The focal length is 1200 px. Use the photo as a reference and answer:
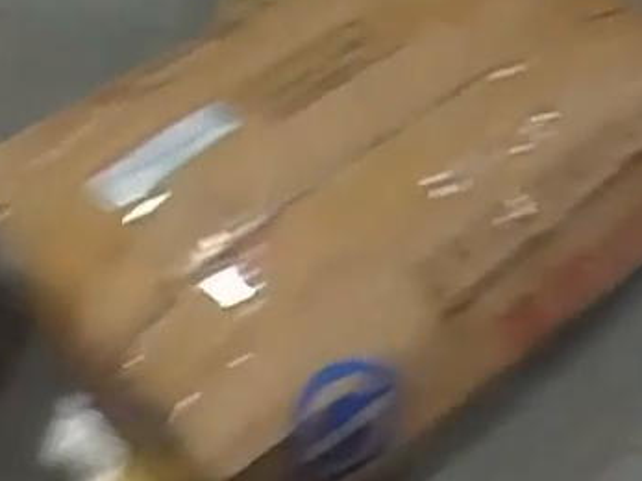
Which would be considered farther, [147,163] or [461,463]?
[461,463]

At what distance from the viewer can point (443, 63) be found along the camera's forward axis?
119.4cm

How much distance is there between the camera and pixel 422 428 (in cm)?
111.8

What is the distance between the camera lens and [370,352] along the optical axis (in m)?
1.09

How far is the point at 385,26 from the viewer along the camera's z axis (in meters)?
1.30

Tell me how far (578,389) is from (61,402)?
0.55 meters

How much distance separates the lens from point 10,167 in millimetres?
1192

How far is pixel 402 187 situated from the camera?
1.08 metres

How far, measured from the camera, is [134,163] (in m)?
1.13

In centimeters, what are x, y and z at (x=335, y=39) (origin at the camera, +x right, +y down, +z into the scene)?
(1.6, -21.7, 128.3)

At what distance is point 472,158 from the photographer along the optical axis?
1.12 m

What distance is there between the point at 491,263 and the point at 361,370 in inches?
7.09

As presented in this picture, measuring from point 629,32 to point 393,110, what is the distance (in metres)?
0.26

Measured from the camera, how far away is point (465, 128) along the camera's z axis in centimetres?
112.2

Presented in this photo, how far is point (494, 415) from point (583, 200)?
26.2 centimetres

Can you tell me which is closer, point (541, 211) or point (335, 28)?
point (541, 211)

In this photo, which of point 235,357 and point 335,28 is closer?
point 235,357

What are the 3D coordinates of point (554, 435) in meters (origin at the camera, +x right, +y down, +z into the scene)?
(0.257, 0.215, 1.317)

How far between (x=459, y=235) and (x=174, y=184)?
0.28m

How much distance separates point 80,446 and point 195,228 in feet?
0.96

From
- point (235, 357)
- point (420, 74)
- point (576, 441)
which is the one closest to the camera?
point (235, 357)

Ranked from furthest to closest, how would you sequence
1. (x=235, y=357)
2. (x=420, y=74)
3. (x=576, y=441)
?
(x=576, y=441)
(x=420, y=74)
(x=235, y=357)

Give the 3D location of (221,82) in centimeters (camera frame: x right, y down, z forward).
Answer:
(-10.2, -16.3, 123.3)
